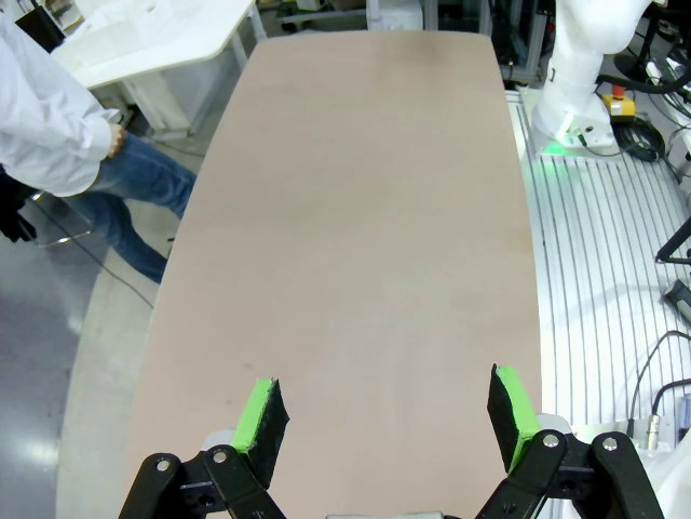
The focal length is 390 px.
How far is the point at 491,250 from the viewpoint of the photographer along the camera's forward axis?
1.875 feet

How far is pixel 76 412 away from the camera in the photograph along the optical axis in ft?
4.82

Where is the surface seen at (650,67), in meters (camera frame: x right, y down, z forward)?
(0.910, -0.594, 0.802)

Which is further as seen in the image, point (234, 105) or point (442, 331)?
point (234, 105)

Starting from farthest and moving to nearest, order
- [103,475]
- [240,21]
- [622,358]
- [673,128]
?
[103,475] > [240,21] > [673,128] > [622,358]

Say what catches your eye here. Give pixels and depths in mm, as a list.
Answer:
- bare tan tabletop (356,215): 629 mm

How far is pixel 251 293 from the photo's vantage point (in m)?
0.59

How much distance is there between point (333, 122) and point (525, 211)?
1.308 ft

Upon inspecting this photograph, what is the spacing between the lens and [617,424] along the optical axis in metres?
0.53

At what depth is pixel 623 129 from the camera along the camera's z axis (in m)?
0.80

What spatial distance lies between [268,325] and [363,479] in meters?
0.26

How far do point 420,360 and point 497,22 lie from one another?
2.37m

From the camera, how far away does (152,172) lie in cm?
103.9

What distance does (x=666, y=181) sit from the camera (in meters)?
0.74

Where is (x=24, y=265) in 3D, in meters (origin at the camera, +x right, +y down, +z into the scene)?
(-2.102, -0.006, 1.940)

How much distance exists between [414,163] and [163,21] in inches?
47.67

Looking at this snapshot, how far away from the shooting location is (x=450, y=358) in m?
0.51

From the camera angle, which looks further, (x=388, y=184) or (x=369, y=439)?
(x=388, y=184)
